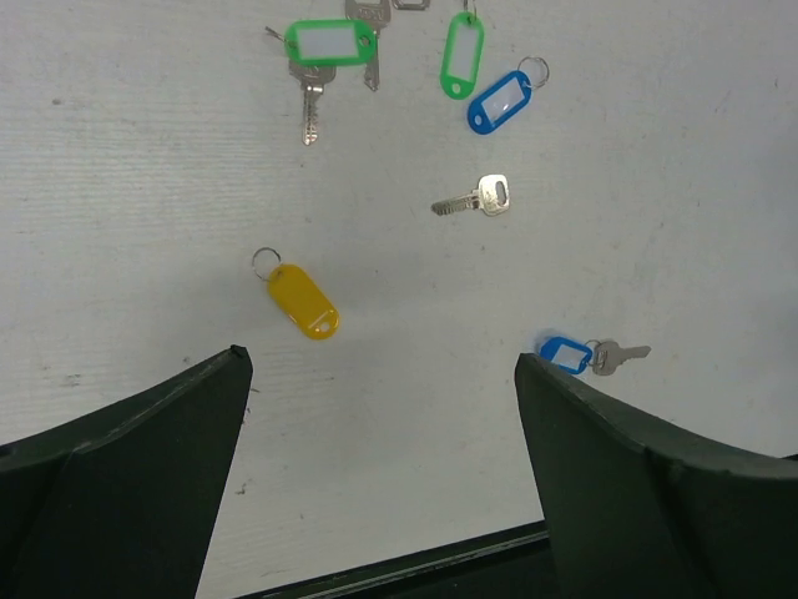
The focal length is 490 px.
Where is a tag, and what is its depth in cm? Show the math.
Location: (466, 31)
Edge pixels: (444, 52), (480, 59)
Apparent size = sqrt((480 - 444)^2 + (59 - 52)^2) = 37 px
Real size: about 2.2 cm
Depth = focal length * real size / apparent size = 490 * 2.2 / 37 = 29.1 cm
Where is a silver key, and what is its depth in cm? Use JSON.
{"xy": [611, 355], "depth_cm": 34.8}
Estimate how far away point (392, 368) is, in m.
0.293
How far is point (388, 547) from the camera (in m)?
0.306
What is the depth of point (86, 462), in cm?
7.4
